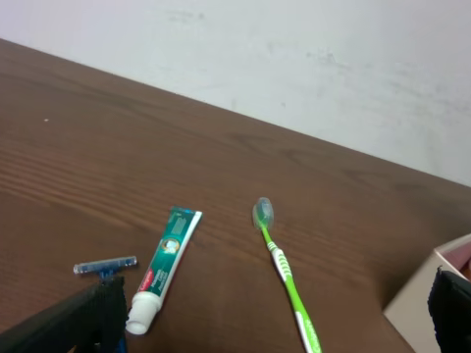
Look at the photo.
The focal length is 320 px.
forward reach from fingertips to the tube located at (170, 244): 158 mm
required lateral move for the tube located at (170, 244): Left
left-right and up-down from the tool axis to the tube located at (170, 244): Left by 91 mm and down by 107 mm
